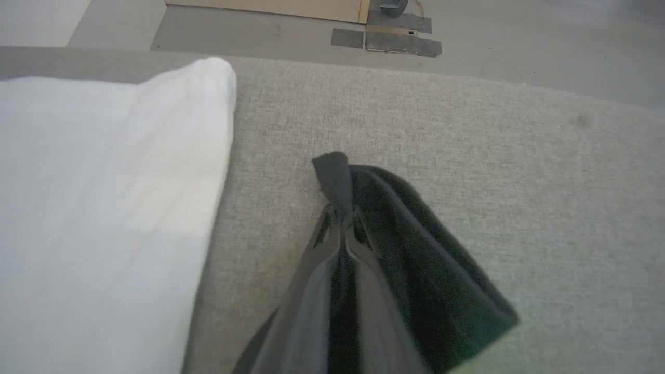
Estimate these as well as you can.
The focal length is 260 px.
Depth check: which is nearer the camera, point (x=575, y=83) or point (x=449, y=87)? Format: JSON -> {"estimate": "point (x=449, y=87)"}
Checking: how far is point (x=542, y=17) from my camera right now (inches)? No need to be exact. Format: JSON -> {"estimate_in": 22}
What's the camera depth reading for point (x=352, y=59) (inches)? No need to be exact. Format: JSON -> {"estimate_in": 21}
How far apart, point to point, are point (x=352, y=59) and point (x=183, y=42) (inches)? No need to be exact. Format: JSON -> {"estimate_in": 14}
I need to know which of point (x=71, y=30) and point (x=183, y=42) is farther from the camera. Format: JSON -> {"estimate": "point (x=183, y=42)"}
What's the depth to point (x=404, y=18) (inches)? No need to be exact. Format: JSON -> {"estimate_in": 22}
